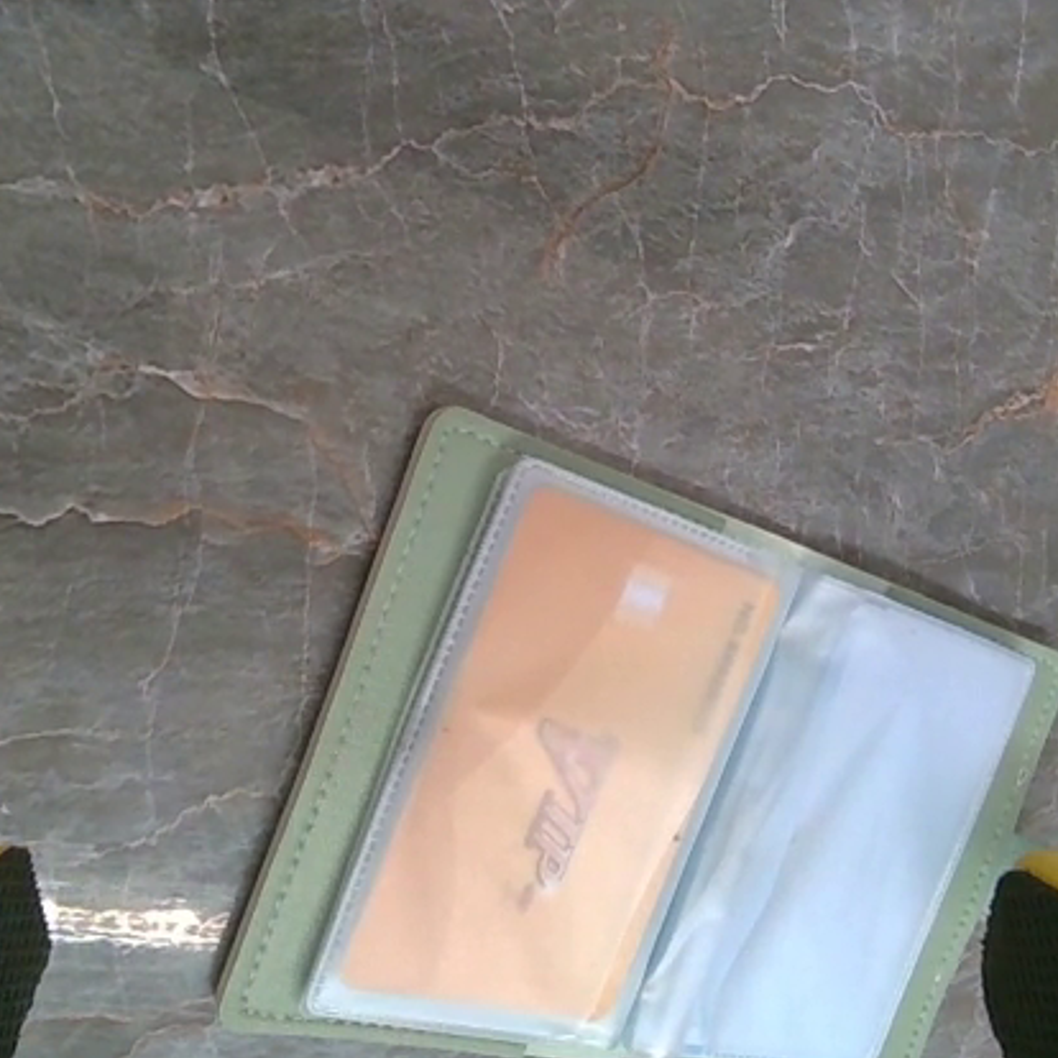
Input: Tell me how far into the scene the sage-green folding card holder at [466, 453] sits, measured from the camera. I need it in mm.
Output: 158 mm
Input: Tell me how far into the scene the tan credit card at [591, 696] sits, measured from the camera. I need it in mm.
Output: 174 mm
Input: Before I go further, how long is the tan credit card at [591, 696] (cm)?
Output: 9.1 cm
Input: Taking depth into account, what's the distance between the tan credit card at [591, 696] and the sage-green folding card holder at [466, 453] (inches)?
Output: 1.9 in
